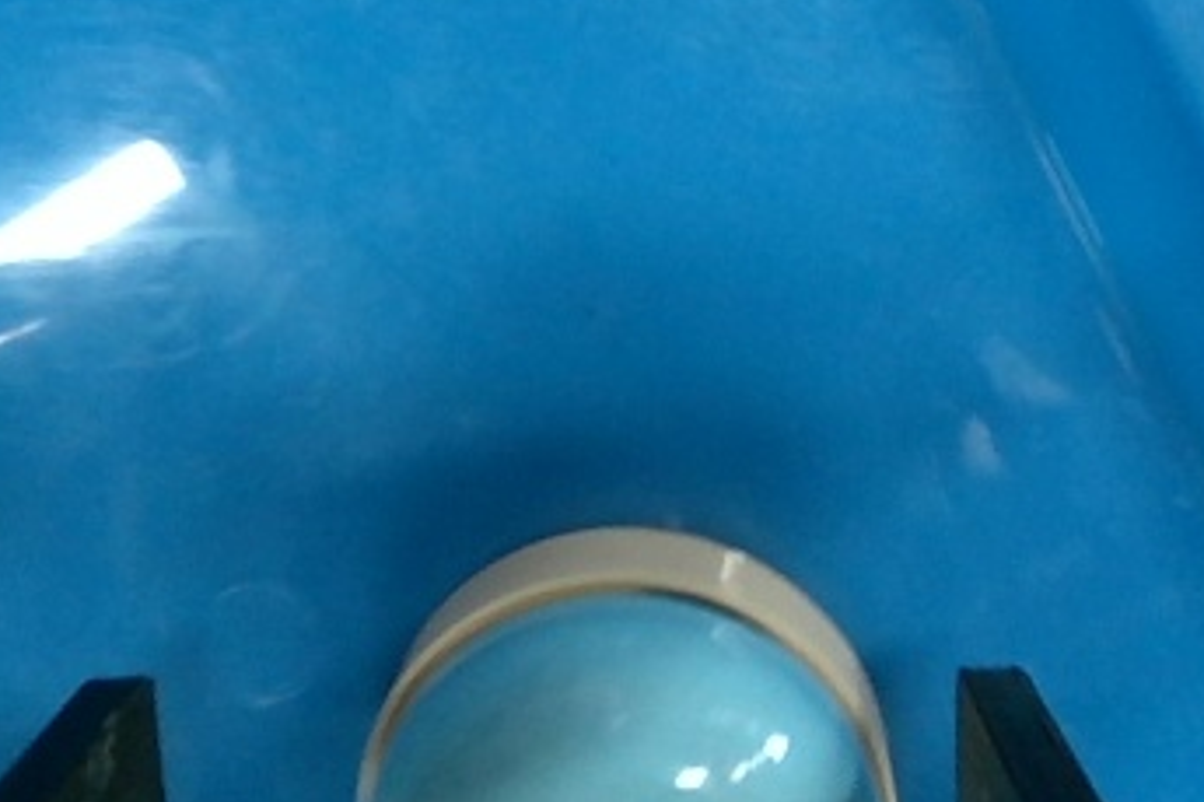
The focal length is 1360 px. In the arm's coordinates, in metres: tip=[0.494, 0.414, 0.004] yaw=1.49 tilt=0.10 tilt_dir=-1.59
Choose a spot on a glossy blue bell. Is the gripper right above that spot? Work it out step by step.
Glossy blue bell: pixel (624, 775)
Spot straight below the gripper: (559, 698)
Error right in the image ≈ 0.011 m
Error up in the image ≈ 0.005 m (measured in the arm's xy plane; from this camera angle, the point appears below the landing spot)
Image right, in the arm's axes = (cos(yaw), sin(yaw)) = (cos(1.49), sin(1.49)) = (0.081, 0.997)
Image up, in the arm's axes = (-sin(yaw), cos(yaw)) = (-0.997, 0.081)
Move = error right × image right + error up × image up = 0.011 × (0.081, 0.997) + 0.005 × (-0.997, 0.081) = (-0.004, 0.011) m
Target = tip + move = (0.494, 0.414) + (-0.004, 0.011) = (0.490, 0.425) m
Length of the move = √((-0.004)² + 0.011²) = 0.012 m
Lined up (within 0.02 m)? 0.012 < 0.02, so yes
